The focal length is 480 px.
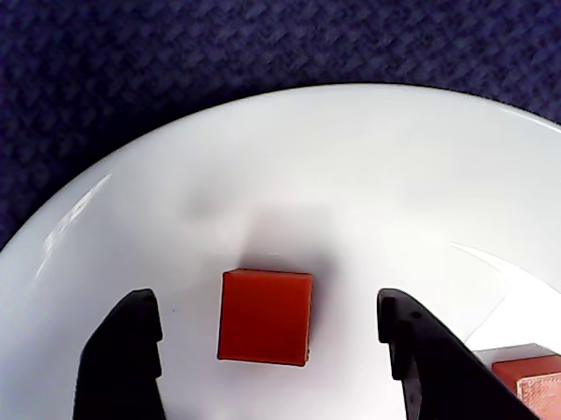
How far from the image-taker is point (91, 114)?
0.140 metres

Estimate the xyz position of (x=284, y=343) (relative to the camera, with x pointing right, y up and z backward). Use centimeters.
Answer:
(-0.8, -3.6, -12.2)

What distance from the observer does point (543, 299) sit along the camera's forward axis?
137 mm

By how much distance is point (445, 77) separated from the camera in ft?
0.460

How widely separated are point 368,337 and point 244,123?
72mm

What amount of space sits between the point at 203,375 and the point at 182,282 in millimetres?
30

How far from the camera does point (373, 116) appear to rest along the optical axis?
0.412ft

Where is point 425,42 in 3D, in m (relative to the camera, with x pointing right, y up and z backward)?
(0.034, 0.051, -0.139)

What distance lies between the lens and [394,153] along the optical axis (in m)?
0.130

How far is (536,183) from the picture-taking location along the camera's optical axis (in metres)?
0.128

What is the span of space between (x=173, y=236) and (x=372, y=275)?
2.35 inches

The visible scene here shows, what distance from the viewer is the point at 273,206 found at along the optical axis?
0.137 metres

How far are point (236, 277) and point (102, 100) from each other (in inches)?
2.90

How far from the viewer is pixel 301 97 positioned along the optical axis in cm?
12.4

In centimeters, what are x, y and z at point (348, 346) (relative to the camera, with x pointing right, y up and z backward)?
(1.0, -4.2, -14.0)

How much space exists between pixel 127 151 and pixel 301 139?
51 millimetres

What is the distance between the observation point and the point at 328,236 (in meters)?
0.139

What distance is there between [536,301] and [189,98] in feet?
0.421
